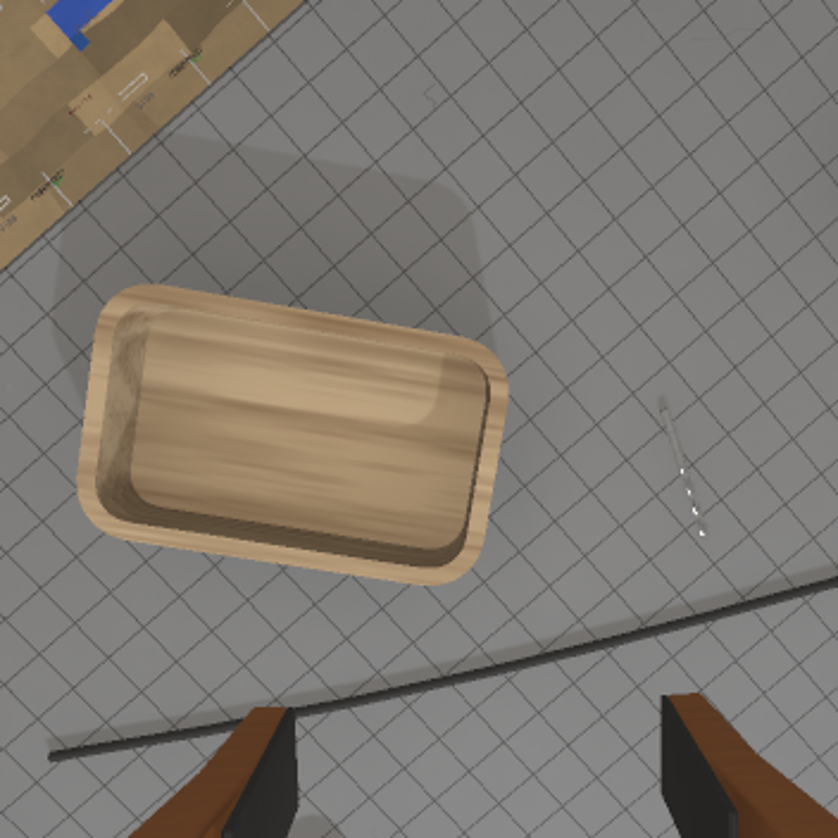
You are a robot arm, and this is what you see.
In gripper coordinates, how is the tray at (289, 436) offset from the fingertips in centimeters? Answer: 6.2 left, 4.1 up, 13.1 forward
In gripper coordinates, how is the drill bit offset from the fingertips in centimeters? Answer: 7.3 right, 2.8 up, 13.6 forward
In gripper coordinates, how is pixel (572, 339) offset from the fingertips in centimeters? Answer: 3.4 right, 7.4 up, 13.7 forward
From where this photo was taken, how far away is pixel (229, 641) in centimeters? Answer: 26.4
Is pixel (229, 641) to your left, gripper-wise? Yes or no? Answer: Yes
